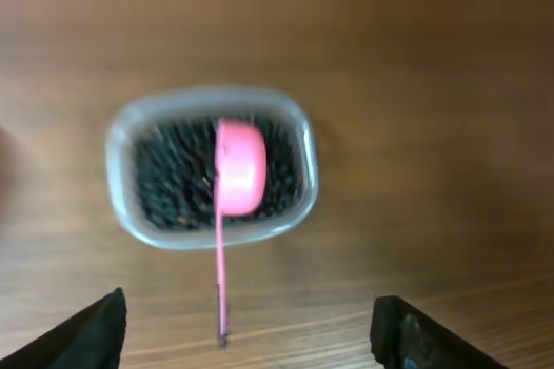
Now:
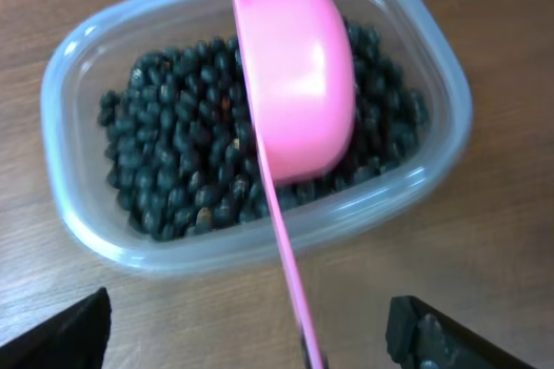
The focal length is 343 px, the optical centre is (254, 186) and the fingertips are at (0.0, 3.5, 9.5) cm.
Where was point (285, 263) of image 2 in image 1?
[220, 257]
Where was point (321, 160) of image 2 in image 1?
[244, 211]
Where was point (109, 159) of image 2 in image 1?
[137, 179]
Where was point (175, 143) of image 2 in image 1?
[172, 177]
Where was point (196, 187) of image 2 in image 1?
[181, 204]
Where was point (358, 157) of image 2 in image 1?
[264, 205]
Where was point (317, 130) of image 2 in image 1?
[245, 201]
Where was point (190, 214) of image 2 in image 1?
[175, 217]
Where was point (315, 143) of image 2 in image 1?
[242, 205]
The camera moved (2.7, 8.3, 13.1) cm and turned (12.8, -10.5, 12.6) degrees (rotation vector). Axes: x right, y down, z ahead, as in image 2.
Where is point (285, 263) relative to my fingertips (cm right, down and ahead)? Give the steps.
In image 1: (220, 257)
Lens distortion: small
Corrected for the turn = (220, 257) rotated by (-12.8, 10.5, -12.6) degrees = (309, 341)
Parallax in y = 341 − 263 = 78 px
Pixels from centre = 341 − 186 = 155 px
Depth = (focal length × move down − pixels from centre × move ahead) / parallax = (343 × 8.3 − 155 × 13.1) / 78 = (2846.9 − 2030.5) / 78 = 816.4 / 78 = 10.5 cm
Right of the camera = (x − centre x) × depth / focal length = (285 − 254) × 10.5 / 343 = 0.9 cm
Down from the camera = (y − centre y) × depth / focal length = (263 − 186) × 10.5 / 343 = 2.4 cm
Offset = (right, down, depth) − fingertips = (0.9, 2.4, 10.5) − (0.0, 3.5, 9.5) = (0.9, -1.1, 1.0) cm
Between the fingers? maybe
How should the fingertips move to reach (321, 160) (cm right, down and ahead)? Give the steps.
In image 1: (244, 211)
Lens distortion: small
Corrected for the turn = (244, 211) rotated by (-12.8, 10.5, -12.6) degrees = (323, 286)
Parallax in y = 286 − 160 = 126 px
Pixels from centre = 286 − 186 = 100 px
Depth = (focal length × move down − pixels from centre × move ahead) / parallax = (343 × 8.3 − 100 × 13.1) / 126 = (2846.9 − 1310) / 126 = 1536.9 / 126 = 12.2 cm
Right of the camera = (x − centre x) × depth / focal length = (321 − 254) × 12.2 / 343 = 2.4 cm
Down from the camera = (y − centre y) × depth / focal length = (160 − 186) × 12.2 / 343 = -0.9 cm
Offset = (right, down, depth) − fingertips = (2.4, -0.9, 12.2) − (0.0, 3.5, 9.5) = (2.4, -4.4, 2.7) cm
Between the fingers? no
